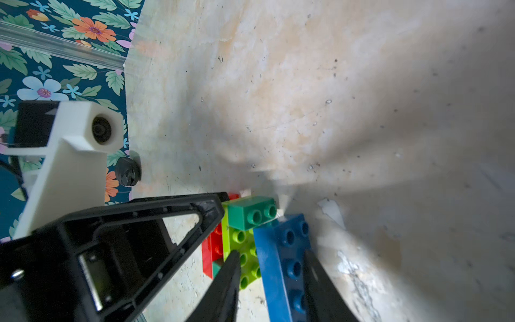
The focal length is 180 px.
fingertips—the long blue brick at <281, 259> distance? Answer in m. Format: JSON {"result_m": 0.009}
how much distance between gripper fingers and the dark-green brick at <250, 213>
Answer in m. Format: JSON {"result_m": 0.032}
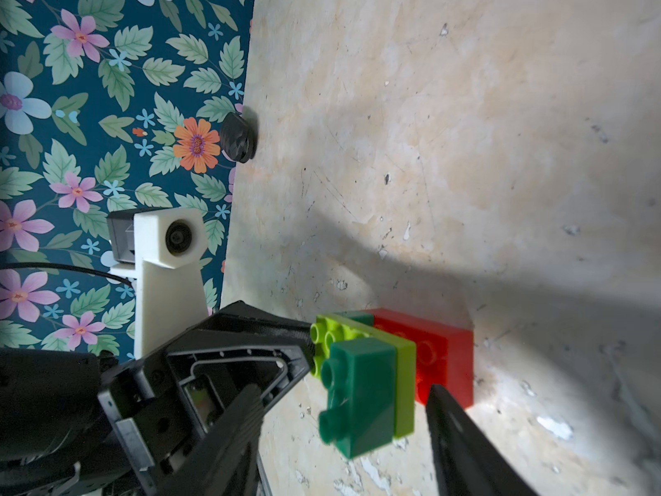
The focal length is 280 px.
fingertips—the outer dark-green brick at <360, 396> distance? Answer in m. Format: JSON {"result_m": 0.010}
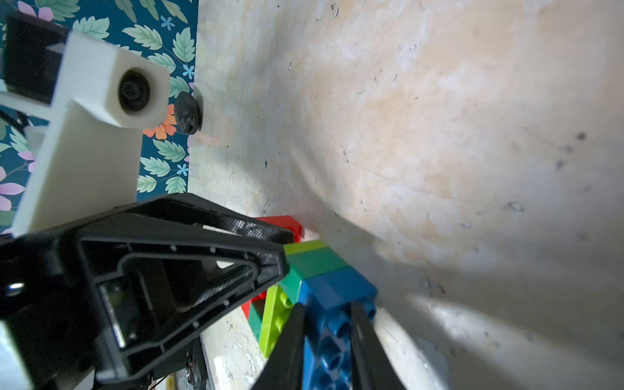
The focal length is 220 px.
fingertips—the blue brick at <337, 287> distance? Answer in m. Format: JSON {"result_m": 0.012}
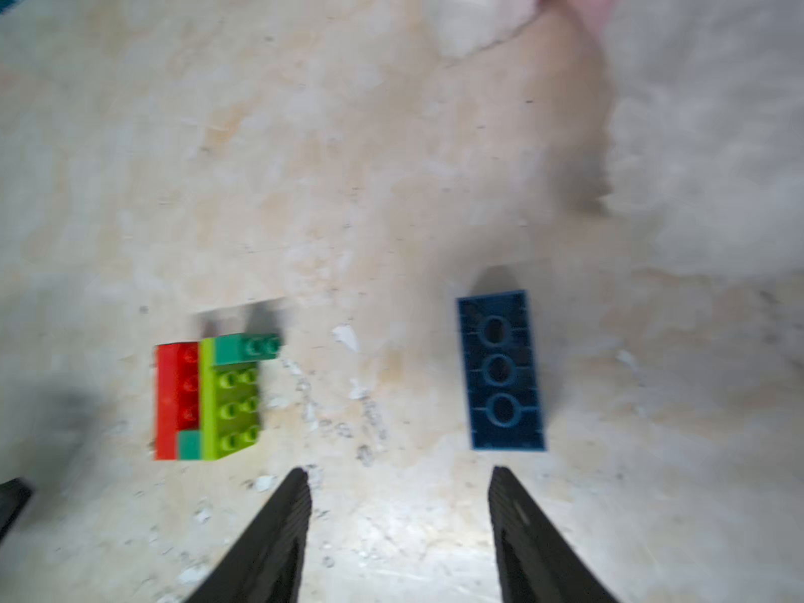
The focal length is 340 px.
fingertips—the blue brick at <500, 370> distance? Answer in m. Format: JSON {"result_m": 0.083}
